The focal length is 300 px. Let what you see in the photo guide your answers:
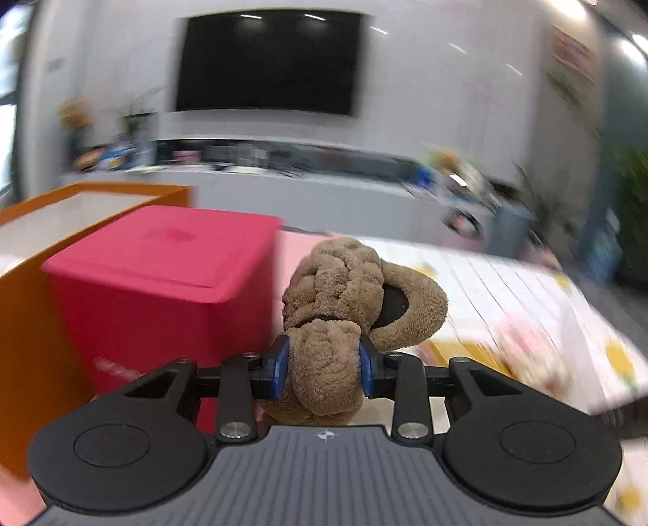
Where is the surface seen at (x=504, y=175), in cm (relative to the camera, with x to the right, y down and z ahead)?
(120.6, -63.8, 171.5)

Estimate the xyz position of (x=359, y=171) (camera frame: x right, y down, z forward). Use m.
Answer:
(0.209, -0.611, 1.809)

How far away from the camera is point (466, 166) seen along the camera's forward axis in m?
1.662

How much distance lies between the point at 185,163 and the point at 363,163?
1178 mm

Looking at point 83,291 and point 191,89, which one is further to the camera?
point 191,89

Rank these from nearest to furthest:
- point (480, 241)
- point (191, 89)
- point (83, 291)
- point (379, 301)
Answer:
1. point (83, 291)
2. point (379, 301)
3. point (480, 241)
4. point (191, 89)

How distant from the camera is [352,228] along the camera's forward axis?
5.559 ft

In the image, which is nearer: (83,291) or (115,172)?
(83,291)

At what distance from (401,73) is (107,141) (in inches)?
85.40

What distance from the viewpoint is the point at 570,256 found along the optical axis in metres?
1.909

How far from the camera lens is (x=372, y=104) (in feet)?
5.262

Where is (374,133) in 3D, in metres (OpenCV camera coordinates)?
(0.296, -0.825, 1.683)

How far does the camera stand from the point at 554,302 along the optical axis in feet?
1.343

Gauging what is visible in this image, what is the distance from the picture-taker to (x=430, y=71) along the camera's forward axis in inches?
57.99

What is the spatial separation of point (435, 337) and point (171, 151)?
2100 millimetres

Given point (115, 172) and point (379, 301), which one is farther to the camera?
point (115, 172)

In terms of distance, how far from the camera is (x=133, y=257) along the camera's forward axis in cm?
13.7

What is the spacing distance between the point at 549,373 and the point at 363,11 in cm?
201.0

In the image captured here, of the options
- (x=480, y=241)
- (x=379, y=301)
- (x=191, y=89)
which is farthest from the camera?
(x=191, y=89)

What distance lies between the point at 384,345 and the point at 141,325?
0.431 ft

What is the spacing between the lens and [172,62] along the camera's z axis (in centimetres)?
149.2

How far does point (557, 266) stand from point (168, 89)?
2555 millimetres

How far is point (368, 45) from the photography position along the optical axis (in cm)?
136.4
